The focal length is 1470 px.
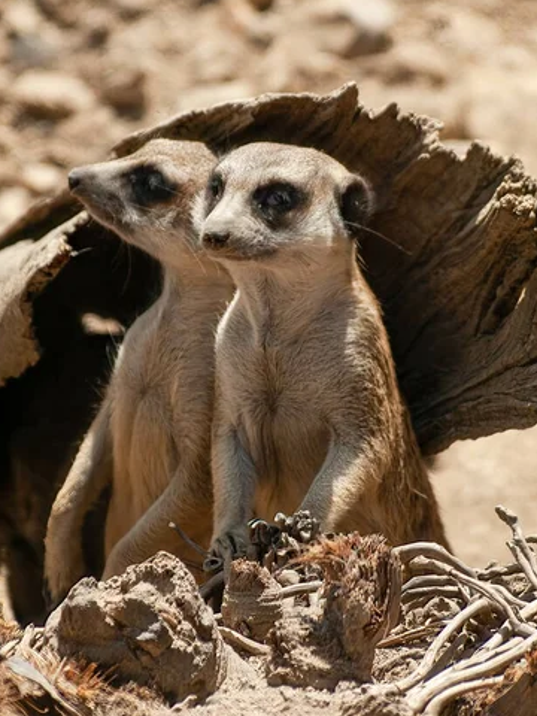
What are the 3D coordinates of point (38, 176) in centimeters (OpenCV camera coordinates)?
(-158, -124, 1004)

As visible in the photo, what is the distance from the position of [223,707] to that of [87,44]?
26.8ft

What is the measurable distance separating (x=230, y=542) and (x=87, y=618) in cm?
153

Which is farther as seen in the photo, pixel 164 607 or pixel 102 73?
pixel 102 73

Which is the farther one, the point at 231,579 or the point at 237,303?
the point at 237,303

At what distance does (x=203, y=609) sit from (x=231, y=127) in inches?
116

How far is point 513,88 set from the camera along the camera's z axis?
9609 millimetres

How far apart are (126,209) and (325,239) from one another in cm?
92

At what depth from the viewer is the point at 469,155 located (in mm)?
5630

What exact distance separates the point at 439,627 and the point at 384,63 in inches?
277

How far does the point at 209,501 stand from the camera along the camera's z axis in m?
5.67

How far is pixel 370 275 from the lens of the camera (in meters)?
6.03

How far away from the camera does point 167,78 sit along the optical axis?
10.5 m

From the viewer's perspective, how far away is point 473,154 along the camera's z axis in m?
5.60

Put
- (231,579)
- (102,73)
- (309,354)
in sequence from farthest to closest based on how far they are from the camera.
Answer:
(102,73) > (309,354) > (231,579)

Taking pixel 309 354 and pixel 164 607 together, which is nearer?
pixel 164 607

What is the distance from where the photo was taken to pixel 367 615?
10.9 feet

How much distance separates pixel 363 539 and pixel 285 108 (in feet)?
9.02

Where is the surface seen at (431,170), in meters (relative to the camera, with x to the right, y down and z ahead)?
(0.64, -0.73, 5.73)

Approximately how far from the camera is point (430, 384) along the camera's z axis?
19.3ft

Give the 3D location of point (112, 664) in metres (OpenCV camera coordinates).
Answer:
(-0.36, 0.70, 3.38)

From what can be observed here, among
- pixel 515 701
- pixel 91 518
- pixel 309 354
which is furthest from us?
pixel 91 518

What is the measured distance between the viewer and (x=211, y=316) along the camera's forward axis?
5.80 m
